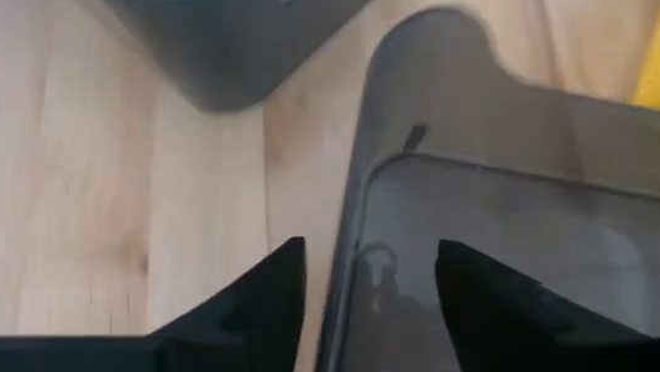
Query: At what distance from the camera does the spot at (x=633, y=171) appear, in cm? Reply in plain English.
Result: The distance from the camera to the spot at (x=633, y=171) is 16.0 cm.
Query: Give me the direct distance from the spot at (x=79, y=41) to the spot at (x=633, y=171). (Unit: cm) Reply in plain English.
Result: A string stretched from the spot at (x=79, y=41) to the spot at (x=633, y=171) would measure 24.1 cm.
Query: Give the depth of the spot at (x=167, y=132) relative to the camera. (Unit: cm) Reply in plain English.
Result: The spot at (x=167, y=132) lies at roughly 16.7 cm from the camera.
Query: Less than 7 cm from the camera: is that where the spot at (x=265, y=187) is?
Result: No
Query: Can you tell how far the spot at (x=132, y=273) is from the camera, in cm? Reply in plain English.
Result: From the viewpoint of this photo, the spot at (x=132, y=273) is 15.4 cm away.
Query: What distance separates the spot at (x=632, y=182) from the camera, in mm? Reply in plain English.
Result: The z-distance from the camera to the spot at (x=632, y=182) is 159 mm.
